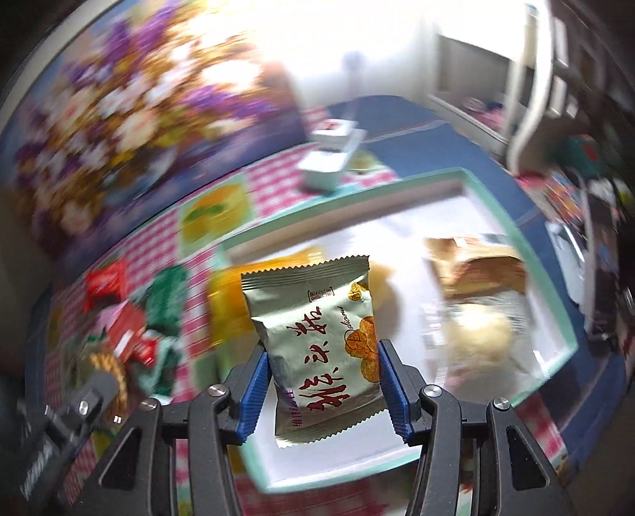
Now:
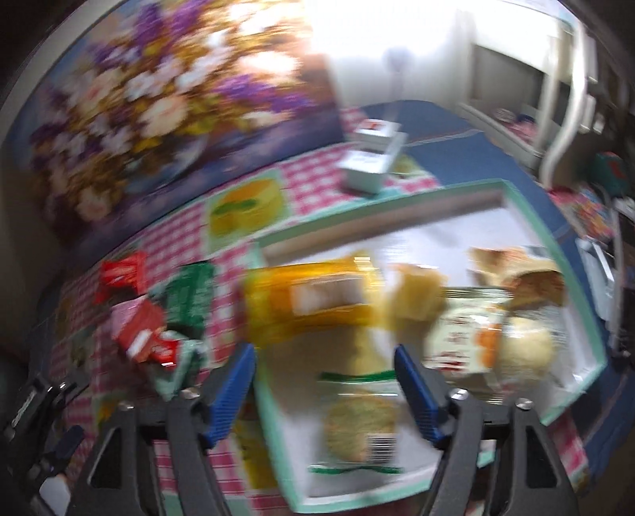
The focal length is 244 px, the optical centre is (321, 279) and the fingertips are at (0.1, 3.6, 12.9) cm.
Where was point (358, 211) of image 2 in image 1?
[314, 209]
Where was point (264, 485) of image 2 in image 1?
[236, 470]
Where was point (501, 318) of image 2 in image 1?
[451, 305]
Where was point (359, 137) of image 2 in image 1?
[318, 137]
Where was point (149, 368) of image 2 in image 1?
[132, 367]
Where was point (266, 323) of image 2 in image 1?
[228, 317]
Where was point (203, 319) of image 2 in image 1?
[177, 319]
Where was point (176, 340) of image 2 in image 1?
[154, 339]
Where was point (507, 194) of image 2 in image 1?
[467, 182]
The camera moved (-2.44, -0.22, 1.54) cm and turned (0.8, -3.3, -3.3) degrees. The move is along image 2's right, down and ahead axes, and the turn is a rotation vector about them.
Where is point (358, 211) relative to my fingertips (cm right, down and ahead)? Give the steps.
Same point in image 1: (314, 209)
Lens distortion: too large to triangulate
Estimated depth ≈ 21.7 cm
Right of the camera ≈ 3.4 cm
Down from the camera ≈ -6.3 cm
From the fingertips = (right, down, depth) − fingertips = (3.4, -6.3, 21.7) − (0.1, 3.6, 12.9) = (3.3, -9.9, 8.8) cm
Between the fingers? no
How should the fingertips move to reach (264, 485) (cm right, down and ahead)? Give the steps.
Same point in image 1: (236, 470)
Lens distortion: too large to triangulate
Estimated depth ≈ 14.1 cm
Right of the camera ≈ -4.6 cm
Down from the camera ≈ 16.6 cm
From the fingertips = (right, down, depth) − fingertips = (-4.6, 16.6, 14.1) − (0.1, 3.6, 12.9) = (-4.7, 13.0, 1.2) cm
Between the fingers? no
